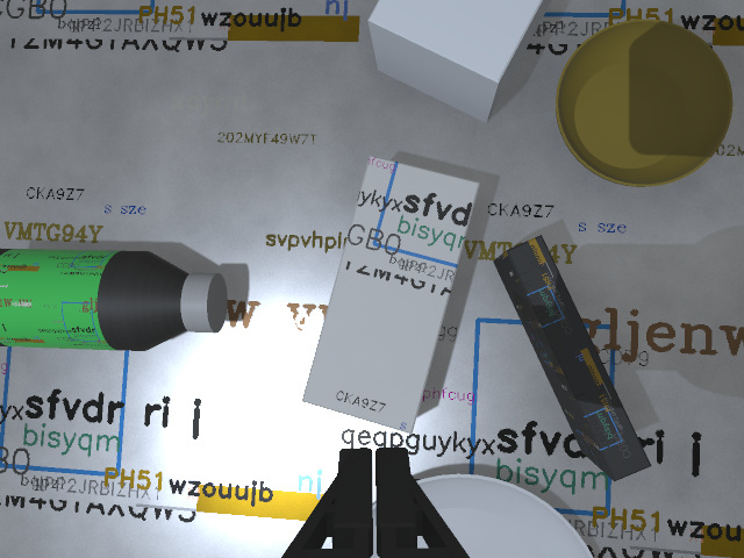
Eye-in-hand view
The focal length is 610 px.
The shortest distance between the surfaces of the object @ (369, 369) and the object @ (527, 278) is 1.8 centimeters.
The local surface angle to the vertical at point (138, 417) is 90°.
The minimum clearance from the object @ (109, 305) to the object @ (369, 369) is 5.3 centimeters.
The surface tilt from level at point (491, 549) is 0°.
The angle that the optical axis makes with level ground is 84°.
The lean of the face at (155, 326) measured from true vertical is 43°.
